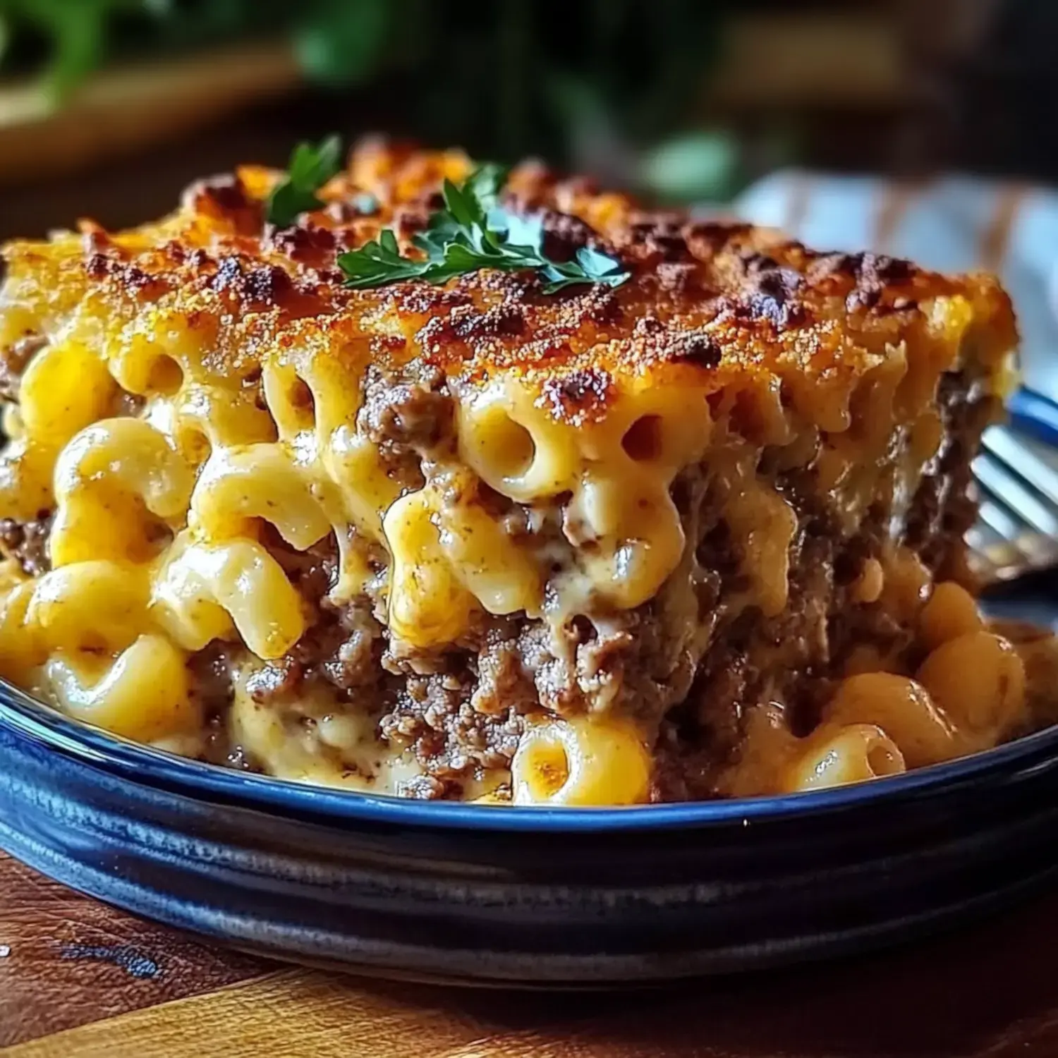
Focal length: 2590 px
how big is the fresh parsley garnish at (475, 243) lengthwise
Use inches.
1.5
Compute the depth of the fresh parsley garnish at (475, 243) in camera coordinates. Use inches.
14.5
